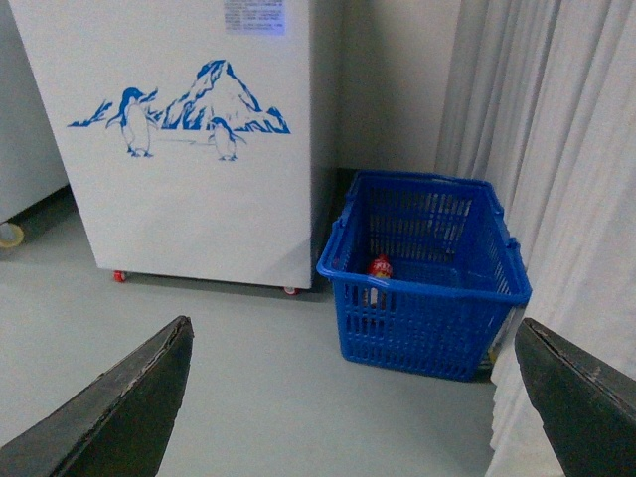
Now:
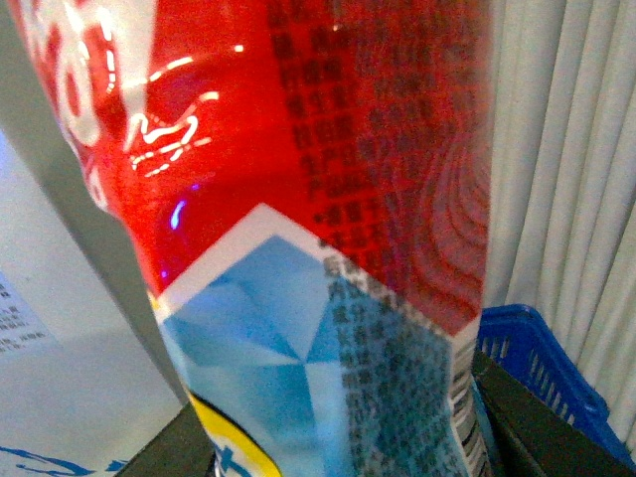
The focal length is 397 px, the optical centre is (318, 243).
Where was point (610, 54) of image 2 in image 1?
out of view
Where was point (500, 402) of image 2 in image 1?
on the gripper
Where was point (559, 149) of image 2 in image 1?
out of view
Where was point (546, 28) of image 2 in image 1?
out of view
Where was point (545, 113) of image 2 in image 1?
out of view
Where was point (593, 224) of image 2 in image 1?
out of view
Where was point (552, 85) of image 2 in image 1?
out of view
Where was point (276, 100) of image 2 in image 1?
out of view
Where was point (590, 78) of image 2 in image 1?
out of view
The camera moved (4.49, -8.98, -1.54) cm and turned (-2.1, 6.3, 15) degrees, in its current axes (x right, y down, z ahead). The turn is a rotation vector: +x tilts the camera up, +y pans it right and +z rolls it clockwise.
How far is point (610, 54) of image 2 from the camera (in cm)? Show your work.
Same point in image 1: out of view, so can't triangulate
Depth by eye ≈ 34.5 cm
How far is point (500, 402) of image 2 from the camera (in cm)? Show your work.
Same point in image 1: it moves with the camera, so can't triangulate
Depth by eye ≈ 7.3 cm
